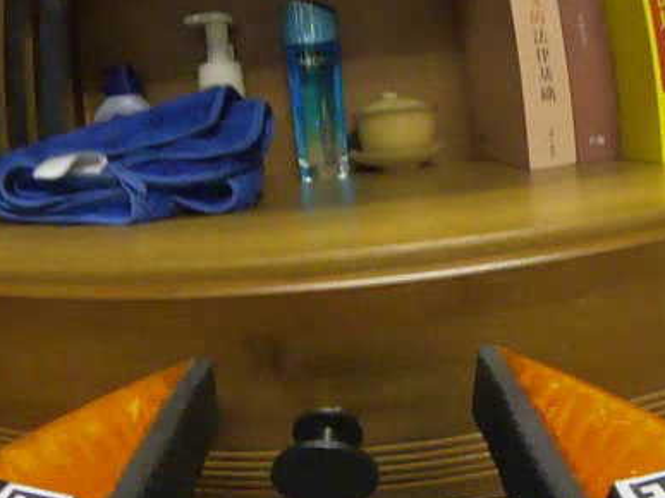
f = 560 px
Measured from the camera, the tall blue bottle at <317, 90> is 557 mm away.
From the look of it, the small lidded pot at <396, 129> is 530 mm from the camera.
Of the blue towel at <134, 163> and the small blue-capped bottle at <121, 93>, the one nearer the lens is the blue towel.
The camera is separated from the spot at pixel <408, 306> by 234 mm.
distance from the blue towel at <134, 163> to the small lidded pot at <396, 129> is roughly 267 mm
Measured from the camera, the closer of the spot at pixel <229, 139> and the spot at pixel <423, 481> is the spot at pixel <423, 481>.
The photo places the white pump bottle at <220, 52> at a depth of 558 mm.
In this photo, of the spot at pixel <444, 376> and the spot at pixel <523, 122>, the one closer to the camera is the spot at pixel <444, 376>.
